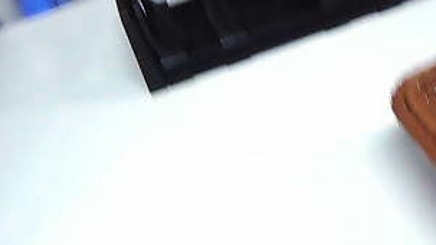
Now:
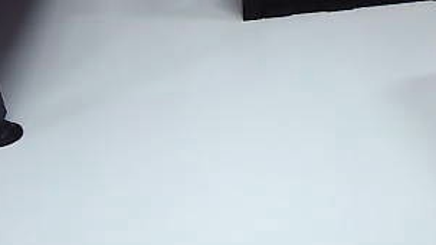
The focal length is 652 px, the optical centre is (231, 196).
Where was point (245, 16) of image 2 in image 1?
[150, 87]
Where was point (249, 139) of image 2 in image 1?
out of view
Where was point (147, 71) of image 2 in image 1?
[67, 183]
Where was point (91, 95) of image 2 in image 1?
[20, 228]
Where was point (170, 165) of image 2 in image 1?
out of view
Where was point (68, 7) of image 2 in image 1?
out of view
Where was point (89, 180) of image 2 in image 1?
out of view
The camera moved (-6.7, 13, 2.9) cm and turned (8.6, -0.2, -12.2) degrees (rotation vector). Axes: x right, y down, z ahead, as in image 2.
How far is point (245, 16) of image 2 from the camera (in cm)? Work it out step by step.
Same point in image 1: (150, 87)
Lens distortion: small
Without the rotation = (150, 87) rotated by (-8.6, 0.2, 12.2) degrees = (168, 171)
Disparity in y = 171 - 16 = 155 px
Pixels from centre = 171 - 196 = -25 px
Depth = (focal length × move down - pixels from centre × move ahead) / disparity = (652 × 13 - (-25) × 2.9) / 155 = (8476 - (-72.5)) / 155 = 8548.5 / 155 = 55.2 cm
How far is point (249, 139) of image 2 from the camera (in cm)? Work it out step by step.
Same point in image 1: out of view, so can't triangulate
Depth by eye ≈ 38.6 cm
